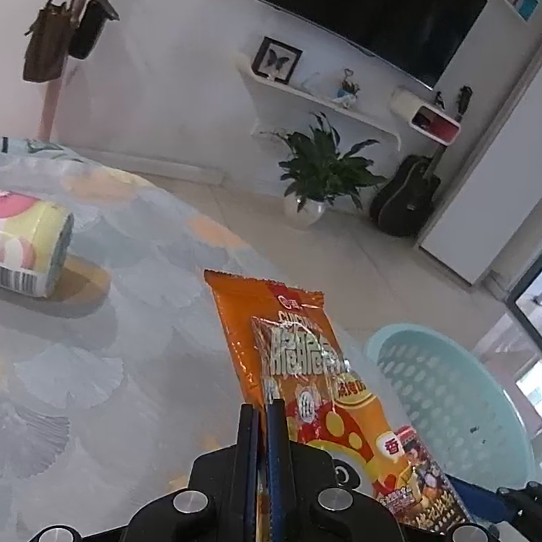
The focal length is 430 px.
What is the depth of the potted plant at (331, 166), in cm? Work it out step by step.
Actual size ≈ 39.5 cm
Edge pixels: (282, 175), (370, 160)
Size in the image = sqrt((370 - 282)^2 + (175 - 160)^2) = 89 px
Distance from the camera = focal length * actual size / size in the image = 430 * 39.5 / 89 = 190.8 cm
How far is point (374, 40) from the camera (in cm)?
158.4
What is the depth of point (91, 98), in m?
1.458
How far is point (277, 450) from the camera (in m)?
0.098
